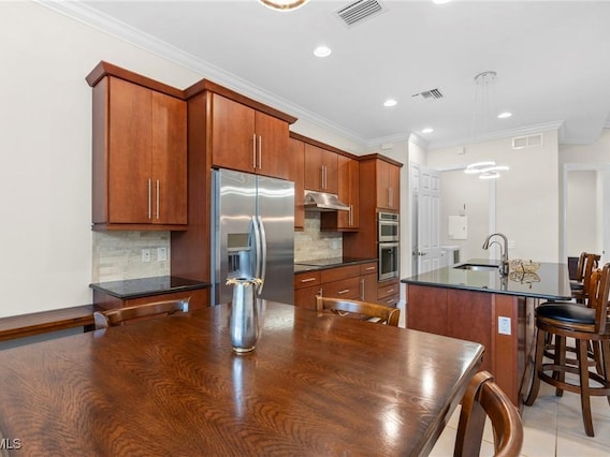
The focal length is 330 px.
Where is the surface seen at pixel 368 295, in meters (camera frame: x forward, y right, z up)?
(4.73, 0.90, -0.96)

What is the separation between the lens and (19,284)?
214 centimetres

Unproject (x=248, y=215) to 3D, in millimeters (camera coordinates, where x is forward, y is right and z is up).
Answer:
(2899, -505, 120)

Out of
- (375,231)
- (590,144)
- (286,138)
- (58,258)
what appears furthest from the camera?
(590,144)

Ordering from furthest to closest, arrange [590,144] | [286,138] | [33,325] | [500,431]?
[590,144] → [286,138] → [33,325] → [500,431]

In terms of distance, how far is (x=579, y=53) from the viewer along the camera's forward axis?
317 centimetres

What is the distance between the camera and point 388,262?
17.0 ft

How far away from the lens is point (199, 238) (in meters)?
2.70

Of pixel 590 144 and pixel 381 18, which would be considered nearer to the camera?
pixel 381 18

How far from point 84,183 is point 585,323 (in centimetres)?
374

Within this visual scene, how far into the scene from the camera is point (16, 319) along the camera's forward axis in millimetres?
2063

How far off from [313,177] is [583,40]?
2879 mm

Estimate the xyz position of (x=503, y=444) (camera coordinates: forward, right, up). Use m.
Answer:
(0.63, 0.37, -0.40)

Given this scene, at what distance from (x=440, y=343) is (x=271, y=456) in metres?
0.88

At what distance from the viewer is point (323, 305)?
180 centimetres

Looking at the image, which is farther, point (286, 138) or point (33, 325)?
point (286, 138)

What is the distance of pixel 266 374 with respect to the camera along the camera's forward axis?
38.0 inches

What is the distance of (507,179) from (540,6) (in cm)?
356

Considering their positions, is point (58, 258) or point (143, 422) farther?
point (58, 258)

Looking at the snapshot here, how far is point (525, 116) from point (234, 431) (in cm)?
572

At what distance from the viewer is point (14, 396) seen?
2.64 feet

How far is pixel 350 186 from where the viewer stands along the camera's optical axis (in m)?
5.06

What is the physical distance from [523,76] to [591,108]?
178 cm
